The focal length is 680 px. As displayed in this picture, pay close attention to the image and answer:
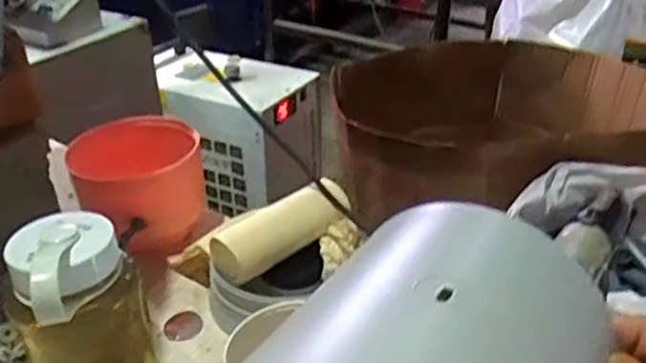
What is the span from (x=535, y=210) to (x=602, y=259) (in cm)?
67.0

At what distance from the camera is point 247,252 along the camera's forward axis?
2.046 feet

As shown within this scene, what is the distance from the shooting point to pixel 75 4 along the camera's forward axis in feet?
3.918

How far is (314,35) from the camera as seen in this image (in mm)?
2882

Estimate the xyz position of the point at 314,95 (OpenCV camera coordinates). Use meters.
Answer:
(-0.022, -0.235, 1.842)

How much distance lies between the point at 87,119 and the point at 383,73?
72.6 cm

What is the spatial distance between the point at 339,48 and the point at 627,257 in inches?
74.00

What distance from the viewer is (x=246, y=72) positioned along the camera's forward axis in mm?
1822

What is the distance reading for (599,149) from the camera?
128.1 cm

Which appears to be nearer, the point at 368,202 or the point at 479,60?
the point at 368,202

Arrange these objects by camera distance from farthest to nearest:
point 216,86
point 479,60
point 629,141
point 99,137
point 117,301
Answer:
1. point 216,86
2. point 479,60
3. point 629,141
4. point 99,137
5. point 117,301

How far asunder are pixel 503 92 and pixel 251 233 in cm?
114.0

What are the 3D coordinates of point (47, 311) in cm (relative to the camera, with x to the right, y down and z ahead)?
(-15.6, 7.4, 38.3)

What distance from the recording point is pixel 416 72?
5.338 ft

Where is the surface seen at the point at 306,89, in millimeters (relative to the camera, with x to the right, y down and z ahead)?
(-45, -248, 1817)

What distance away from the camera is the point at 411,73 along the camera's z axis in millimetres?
1627

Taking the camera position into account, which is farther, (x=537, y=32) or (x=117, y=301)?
(x=537, y=32)

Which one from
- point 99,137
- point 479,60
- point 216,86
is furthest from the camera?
point 216,86

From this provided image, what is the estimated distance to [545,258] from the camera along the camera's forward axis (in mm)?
326

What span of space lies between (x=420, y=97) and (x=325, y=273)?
1.152m

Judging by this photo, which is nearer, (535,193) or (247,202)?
(535,193)

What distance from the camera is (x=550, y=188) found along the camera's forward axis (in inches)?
45.17

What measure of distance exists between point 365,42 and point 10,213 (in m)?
2.244
